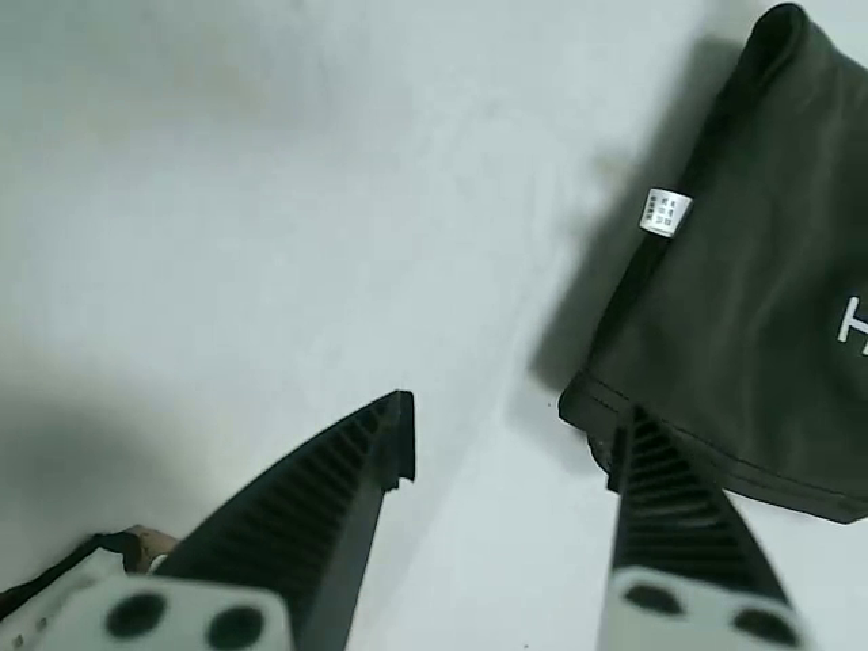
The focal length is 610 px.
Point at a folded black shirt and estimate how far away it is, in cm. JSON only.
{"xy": [760, 327], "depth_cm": 23.8}
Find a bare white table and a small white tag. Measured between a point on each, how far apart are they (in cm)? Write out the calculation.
Bare white table: at (246, 204), depth ≈ 21.8 cm
Small white tag: at (663, 212), depth ≈ 21.1 cm
Offset in the image plane ≈ 14.6 cm
Depth offset = 21.8 - 21.1 = 0.7 cm
Straight-line distance = sqrt(offset in the image plane^2 + depth offset^2) = sqrt(14.6^2 + 0.7^2) = 14.6 cm
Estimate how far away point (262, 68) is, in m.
0.211
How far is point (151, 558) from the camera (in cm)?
23.5
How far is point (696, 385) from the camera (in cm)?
22.5
